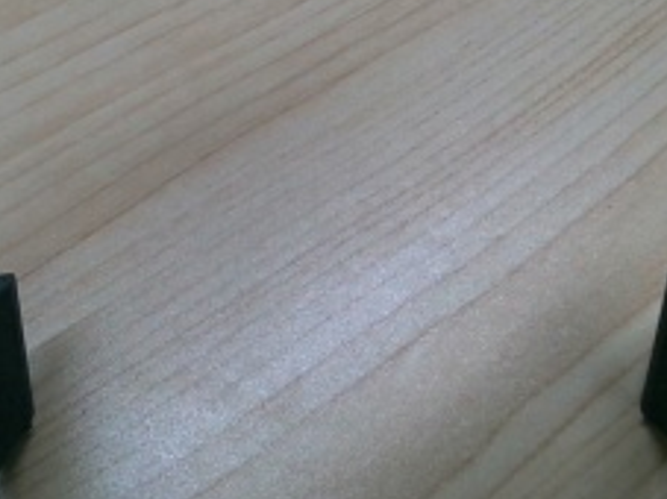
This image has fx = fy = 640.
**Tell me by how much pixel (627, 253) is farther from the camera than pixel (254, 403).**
21 mm

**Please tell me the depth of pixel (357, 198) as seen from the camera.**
132 mm

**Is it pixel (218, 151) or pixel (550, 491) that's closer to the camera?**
Pixel (550, 491)

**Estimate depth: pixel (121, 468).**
103 mm

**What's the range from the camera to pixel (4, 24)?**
146 mm

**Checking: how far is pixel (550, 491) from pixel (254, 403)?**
52 mm

